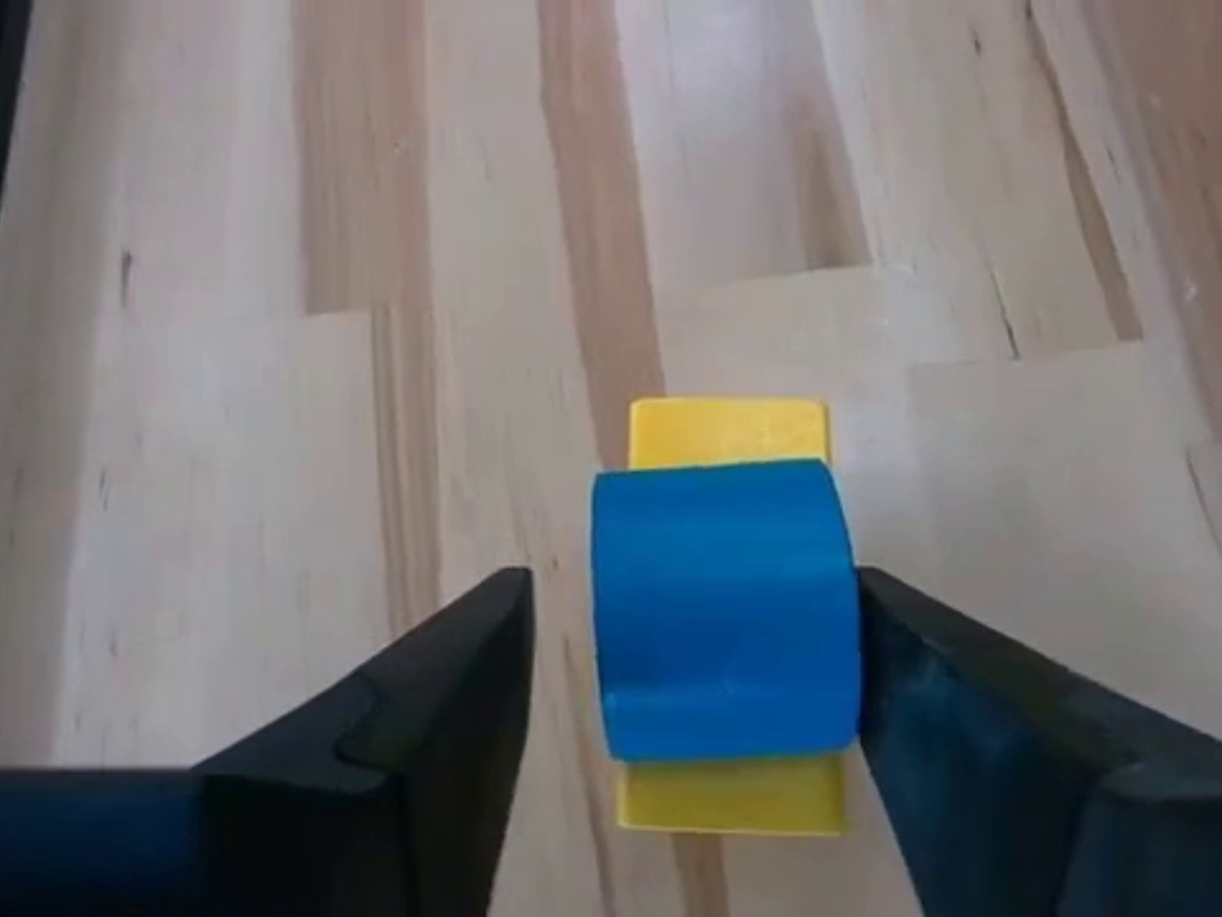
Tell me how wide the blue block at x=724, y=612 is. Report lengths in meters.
Best guess: 0.027 m.

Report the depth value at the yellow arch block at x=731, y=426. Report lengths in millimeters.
The depth is 111 mm.

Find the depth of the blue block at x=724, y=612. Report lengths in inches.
Close to 3.4 in.

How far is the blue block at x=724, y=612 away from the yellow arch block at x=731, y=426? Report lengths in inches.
Approximately 1.3 in.

